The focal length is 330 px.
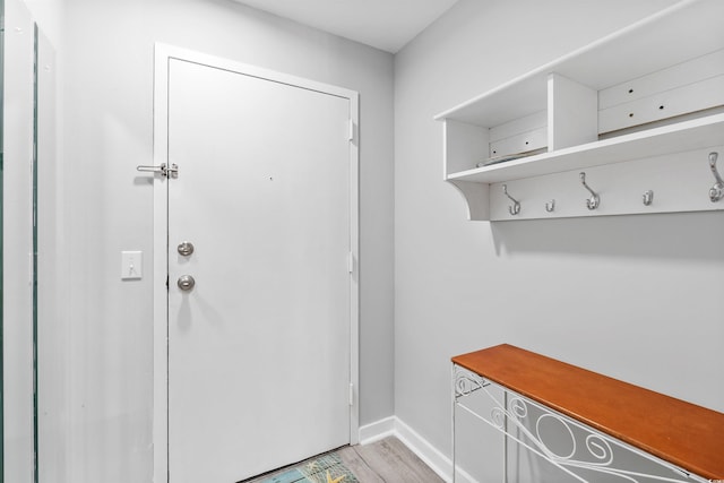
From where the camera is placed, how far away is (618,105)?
1044mm

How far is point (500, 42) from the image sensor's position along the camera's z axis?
146 centimetres

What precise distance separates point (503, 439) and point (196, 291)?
1500mm

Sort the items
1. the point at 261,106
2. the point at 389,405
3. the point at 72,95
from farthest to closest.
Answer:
the point at 389,405
the point at 261,106
the point at 72,95

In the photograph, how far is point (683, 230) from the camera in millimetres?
927

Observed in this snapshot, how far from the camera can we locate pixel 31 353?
107 cm

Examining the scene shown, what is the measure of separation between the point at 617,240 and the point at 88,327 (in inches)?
78.9

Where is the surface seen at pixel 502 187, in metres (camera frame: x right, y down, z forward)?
(0.59, -0.23, 1.38)

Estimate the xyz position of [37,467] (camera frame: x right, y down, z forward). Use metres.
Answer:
(-1.08, 0.76, 1.11)

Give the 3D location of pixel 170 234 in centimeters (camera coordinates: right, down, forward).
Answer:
(-86, -3, 150)

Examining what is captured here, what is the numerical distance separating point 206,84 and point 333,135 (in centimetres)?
67

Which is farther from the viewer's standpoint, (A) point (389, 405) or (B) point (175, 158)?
(A) point (389, 405)

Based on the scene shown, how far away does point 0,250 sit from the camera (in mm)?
864

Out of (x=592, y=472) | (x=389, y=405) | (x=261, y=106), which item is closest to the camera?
(x=592, y=472)

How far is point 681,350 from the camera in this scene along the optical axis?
0.94 metres

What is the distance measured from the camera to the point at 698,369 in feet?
2.99

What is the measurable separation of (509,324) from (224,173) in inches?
57.9

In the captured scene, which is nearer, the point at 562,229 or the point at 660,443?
the point at 660,443

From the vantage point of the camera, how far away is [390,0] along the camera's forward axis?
5.39 feet

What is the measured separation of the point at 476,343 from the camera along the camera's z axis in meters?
1.57

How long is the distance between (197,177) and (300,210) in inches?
20.4

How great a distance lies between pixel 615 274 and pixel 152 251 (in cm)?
179
